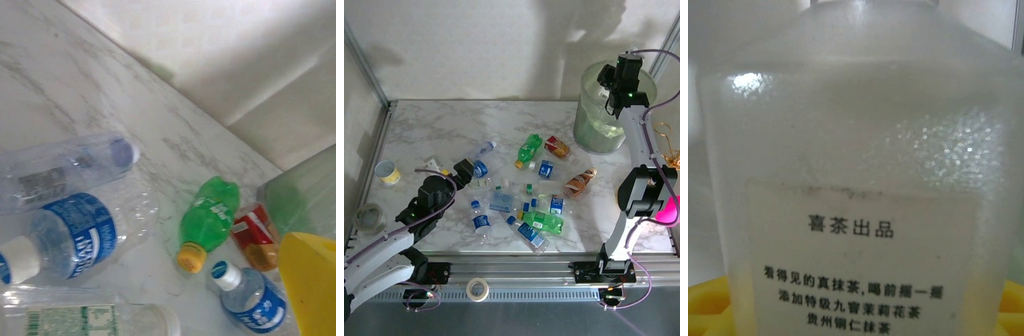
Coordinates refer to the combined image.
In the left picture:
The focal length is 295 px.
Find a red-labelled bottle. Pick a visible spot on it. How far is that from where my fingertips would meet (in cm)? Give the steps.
Where the fingertips would meet: pixel (131, 246), depth ≈ 9.5 cm
Red-labelled bottle: pixel (253, 238), depth ≈ 43.6 cm
Ahead = object depth - fingertip depth = 43.6 - 9.5 = 34.1 cm
Right of the fingertips ≈ 18.6 cm
Down from the fingertips ≈ 9.6 cm
Distance = √(ahead² + right² + down²) = √(34.1² + 18.6² + 9.6²) = 40.0 cm
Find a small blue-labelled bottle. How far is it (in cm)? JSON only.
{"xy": [249, 294], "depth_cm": 34.2}
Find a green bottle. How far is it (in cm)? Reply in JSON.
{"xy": [211, 219], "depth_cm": 36.2}
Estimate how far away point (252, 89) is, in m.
0.610
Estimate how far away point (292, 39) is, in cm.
52.2
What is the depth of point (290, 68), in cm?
56.7
